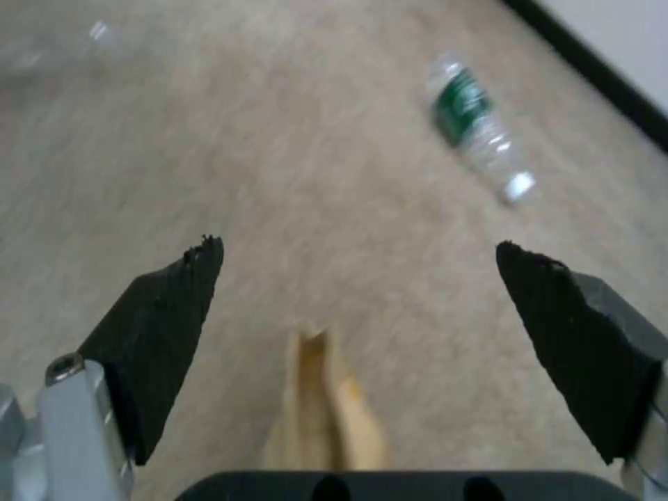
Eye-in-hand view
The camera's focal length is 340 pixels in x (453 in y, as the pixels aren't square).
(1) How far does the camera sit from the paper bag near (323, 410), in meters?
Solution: approximately 0.202m
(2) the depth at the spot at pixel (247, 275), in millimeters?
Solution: approximately 284mm
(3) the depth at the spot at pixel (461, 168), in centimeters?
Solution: approximately 46.8cm
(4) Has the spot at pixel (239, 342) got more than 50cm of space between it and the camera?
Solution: no
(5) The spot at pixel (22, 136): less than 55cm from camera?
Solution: yes
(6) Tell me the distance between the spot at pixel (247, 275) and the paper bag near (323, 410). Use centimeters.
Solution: approximately 12.0cm
